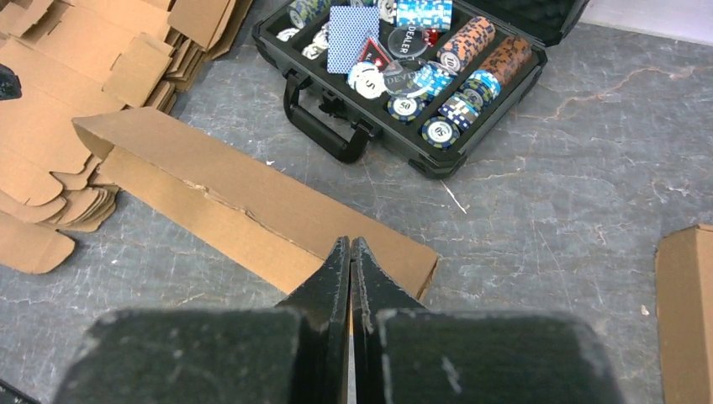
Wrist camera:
Operator: In this photo, with respect to the cardboard located at (266, 219), does the black case located at (541, 20) appear left or right?
Robot: right
Operator: If the robot picked up the cardboard located at (266, 219) and set it down at the poker chip located at (439, 132), would the object move farther from the camera or closer to the camera?
Robot: farther
Operator: Measured against the poker chip located at (439, 132), does the cardboard located at (266, 219) sit left or right in the frame?
Robot: left
Operator: On the screen, to get to the black case located at (541, 20), which vertical direction does the cardboard located at (266, 219) need to take?
Robot: up
